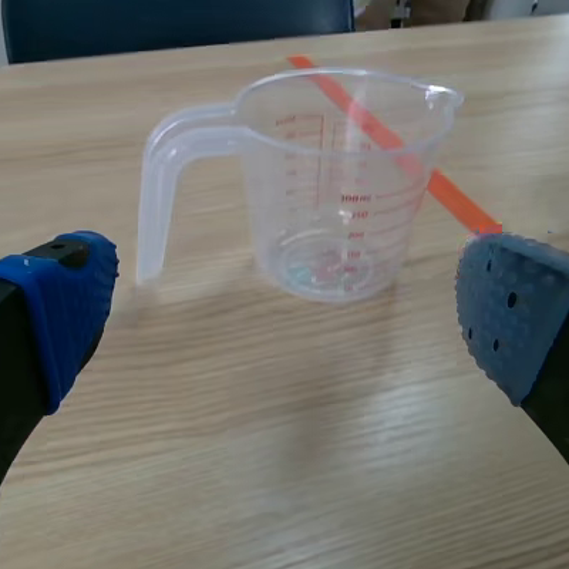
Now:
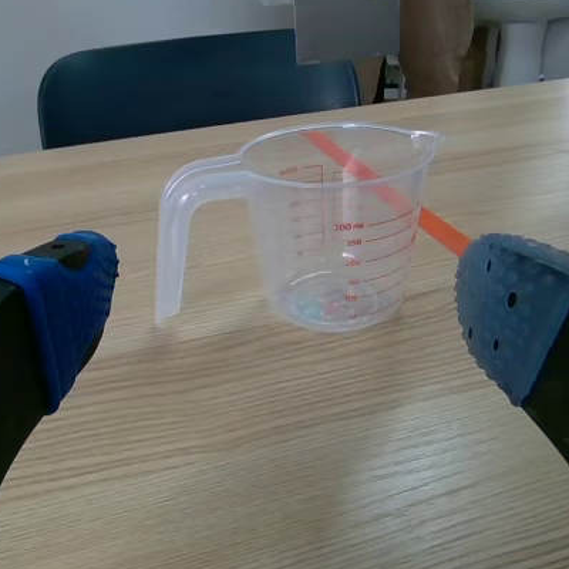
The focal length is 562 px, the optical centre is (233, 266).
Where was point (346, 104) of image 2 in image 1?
[339, 28]
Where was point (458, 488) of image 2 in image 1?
[452, 486]
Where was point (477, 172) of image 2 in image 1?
[478, 119]
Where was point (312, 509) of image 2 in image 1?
[301, 506]
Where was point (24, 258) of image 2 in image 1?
on the gripper
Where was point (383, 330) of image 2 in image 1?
[377, 301]
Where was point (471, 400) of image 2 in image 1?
[467, 386]
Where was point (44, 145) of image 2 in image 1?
[10, 58]
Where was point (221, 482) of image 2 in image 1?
[206, 472]
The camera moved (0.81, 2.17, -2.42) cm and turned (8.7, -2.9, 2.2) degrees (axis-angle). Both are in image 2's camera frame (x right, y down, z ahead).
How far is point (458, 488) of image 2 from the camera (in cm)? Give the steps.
Same point in image 1: (452, 486)
Lens distortion: small
With the camera's turn undone = (452, 486) rotated by (-8.7, 2.9, -2.2) degrees = (515, 588)
Parallax in y = 588 - 488 = 100 px
Pixels from centre = 588 - 266 = 322 px
Depth = (focal length · move down - pixels from centre · move ahead) / parallax = (562 · 2.17 - 322 · (-2.42)) / 100 = (1219.54 - (-779.24)) / 100 = 1998.78 / 100 = 20.0 cm
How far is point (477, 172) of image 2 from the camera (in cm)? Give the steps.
Same point in image 1: (478, 119)
Lens distortion: small
With the camera's turn undone = (478, 119) rotated by (-8.7, 2.9, -2.2) degrees = (501, 195)
Parallax in x = 501 - 477 = 24 px
Pixels from centre = 501 - 233 = 268 px
Depth = (focal length · move right - pixels from centre · move ahead) / parallax = (562 · 0.81 - 268 · (-2.42)) / 24 = (455.22 - (-648.56)) / 24 = 1103.78 / 24 = 46.0 cm
